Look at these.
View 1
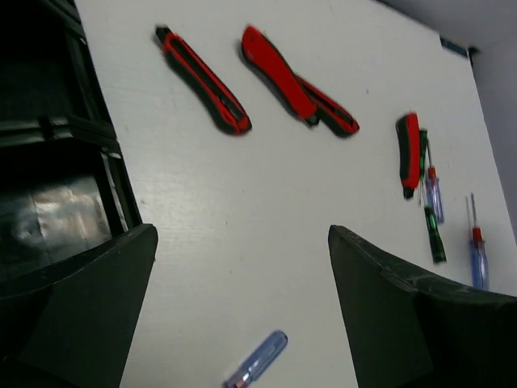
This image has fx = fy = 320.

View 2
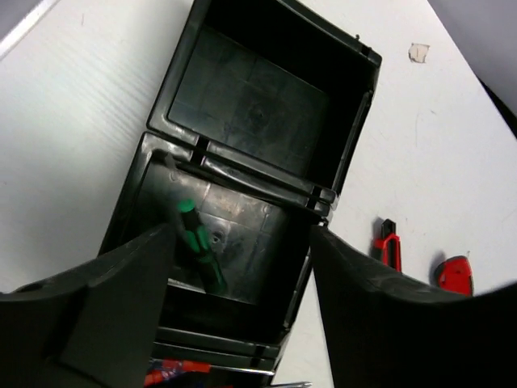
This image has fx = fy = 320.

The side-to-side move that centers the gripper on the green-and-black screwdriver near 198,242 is 1.4 inches left.
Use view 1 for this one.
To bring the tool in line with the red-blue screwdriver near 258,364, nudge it right.
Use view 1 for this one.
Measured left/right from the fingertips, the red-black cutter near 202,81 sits 2.2 inches left.
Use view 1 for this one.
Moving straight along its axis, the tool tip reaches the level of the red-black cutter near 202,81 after 10.3 inches.
